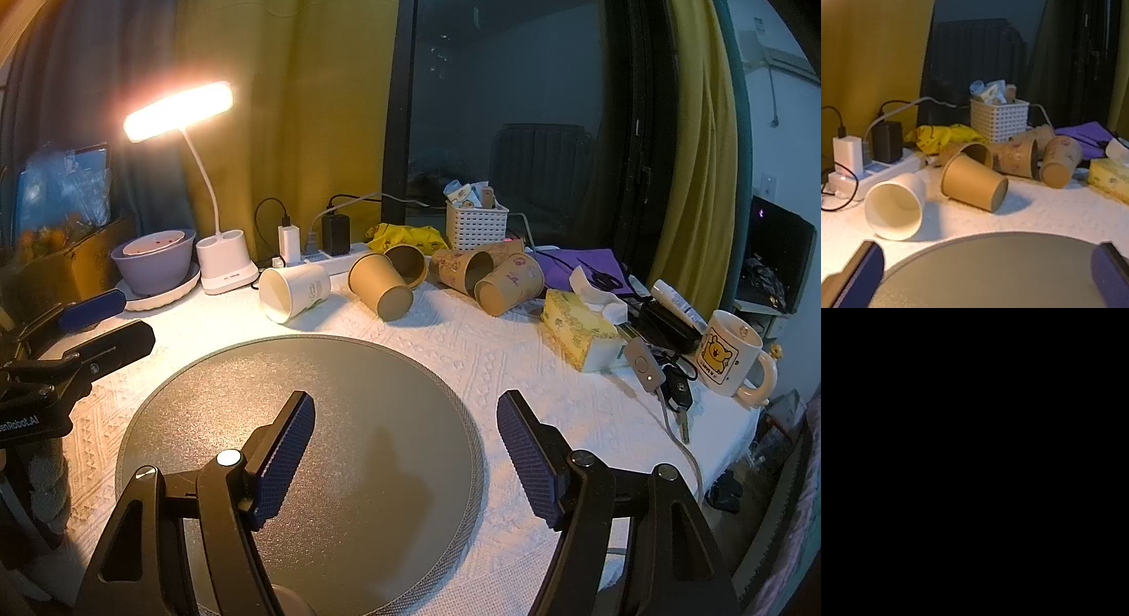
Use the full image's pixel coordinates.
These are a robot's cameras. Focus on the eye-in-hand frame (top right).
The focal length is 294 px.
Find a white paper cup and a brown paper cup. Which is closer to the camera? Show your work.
White paper cup: at (895, 211), depth ~ 33.6 cm
Brown paper cup: at (973, 182), depth ~ 39.4 cm
Compare the depths: 33.6 < 39.4
Answer: white paper cup
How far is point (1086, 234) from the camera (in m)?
0.360
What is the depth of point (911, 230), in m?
0.327
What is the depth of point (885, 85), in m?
0.458
